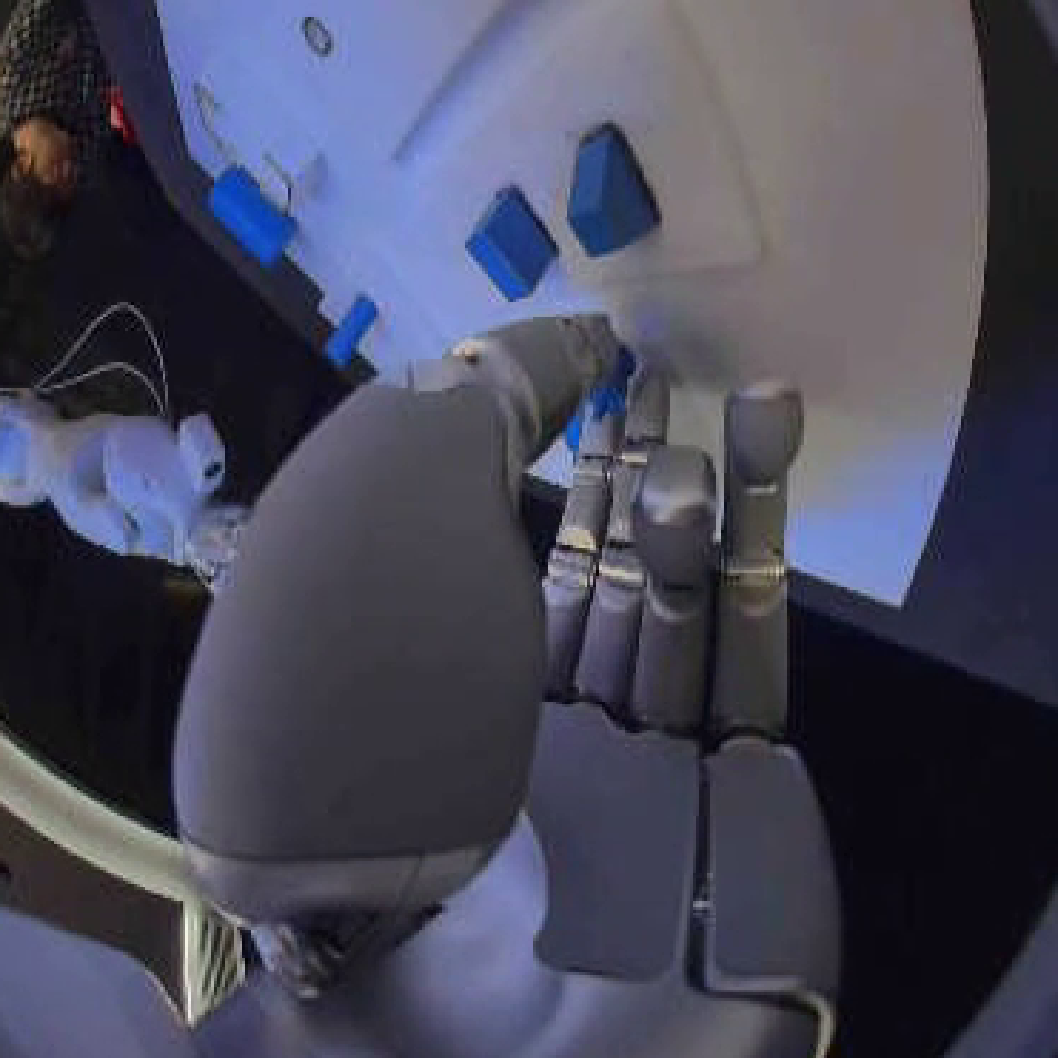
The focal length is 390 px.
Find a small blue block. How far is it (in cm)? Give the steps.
Pixel: (509, 238)
Endpoints: (486, 211), (539, 278)
Span in the image = √((539 - 486)² + (278 - 211)²) = 85 px
True span ≈ 2.1 cm
Distance from the camera = focal length × true span / span in the image = 390 × 2.1 / 85 = 9.6 cm
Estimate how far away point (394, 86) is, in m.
0.09
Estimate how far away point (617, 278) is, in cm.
10.6
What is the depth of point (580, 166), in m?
0.08
